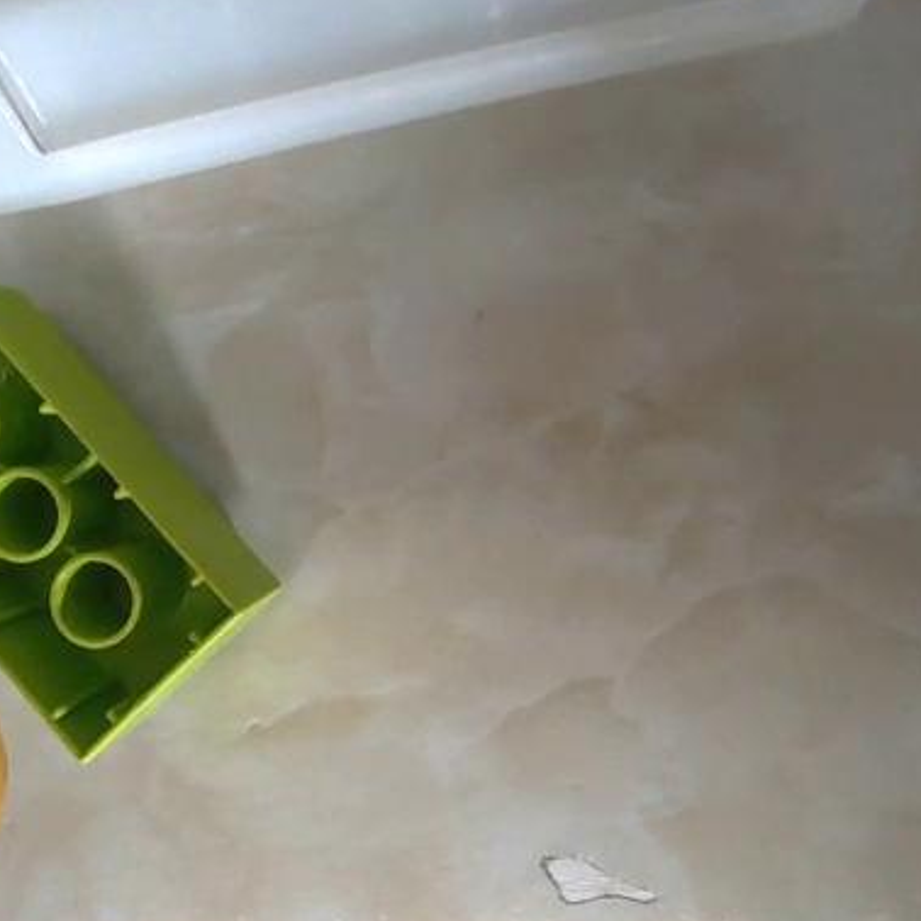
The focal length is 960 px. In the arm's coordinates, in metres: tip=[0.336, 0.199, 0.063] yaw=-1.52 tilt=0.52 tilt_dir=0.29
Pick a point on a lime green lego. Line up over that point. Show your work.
Lime green lego: at (32, 510)
Where the gripper would land: (519, 623)
Error right in the image ≈ -0.071 m
Error up in the image ≈ 0.019 m
Image right, in the arm's axes = (cos(yaw), sin(yaw)) = (cos(-1.52), sin(-1.52)) = (0.051, -0.999)
Image up, in the arm's axes = (-sin(yaw), cos(yaw)) = (0.999, 0.051)
Move = error right * image right + error up * image up = -0.071 * (0.051, -0.999) + 0.019 * (0.999, 0.051) = (0.015, 0.072) m
Target = tip + move = (0.336, 0.199) + (0.015, 0.072) = (0.351, 0.271) m
Length of the move = sqrt(0.015^2 + 0.072^2) = 0.074 m
Lined up before moving (within 0.02 m)? 0.074 >= 0.02, so no
